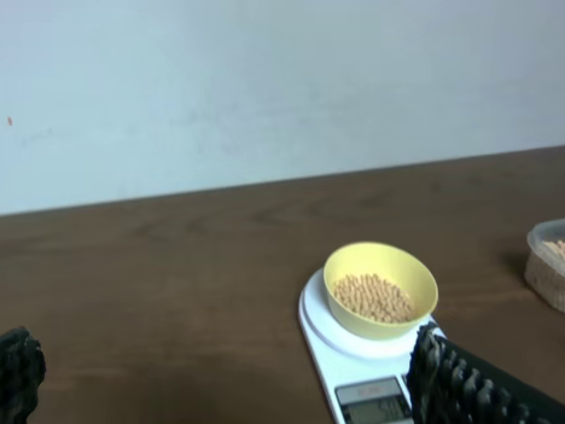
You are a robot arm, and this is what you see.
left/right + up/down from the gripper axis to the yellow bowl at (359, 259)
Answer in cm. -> right 15.8 centimeters; down 18.4 centimeters
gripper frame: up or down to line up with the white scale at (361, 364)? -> down
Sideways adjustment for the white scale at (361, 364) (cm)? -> right 14.0 centimeters
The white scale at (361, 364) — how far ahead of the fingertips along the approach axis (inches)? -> about 9.2 inches
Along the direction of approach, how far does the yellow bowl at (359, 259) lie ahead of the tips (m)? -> about 0.337 meters
